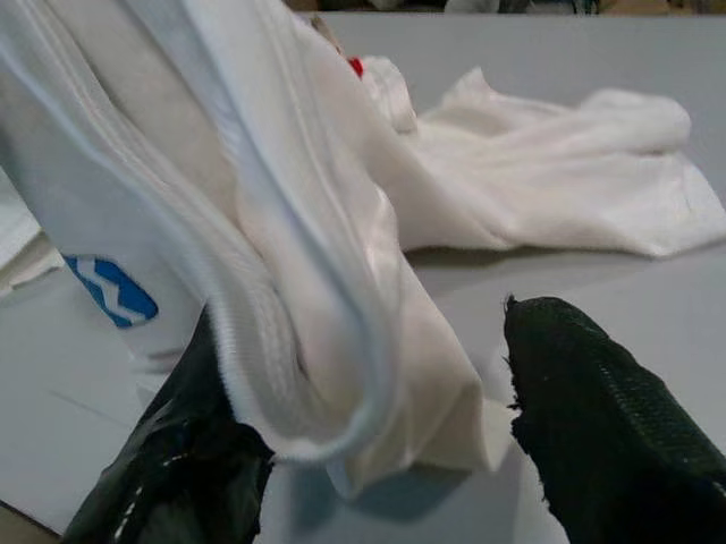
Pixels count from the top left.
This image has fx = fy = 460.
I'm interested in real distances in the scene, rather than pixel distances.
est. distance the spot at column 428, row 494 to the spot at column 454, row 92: 36.9 centimetres
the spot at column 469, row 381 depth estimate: 11.1 centimetres
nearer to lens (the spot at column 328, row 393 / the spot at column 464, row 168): the spot at column 328, row 393
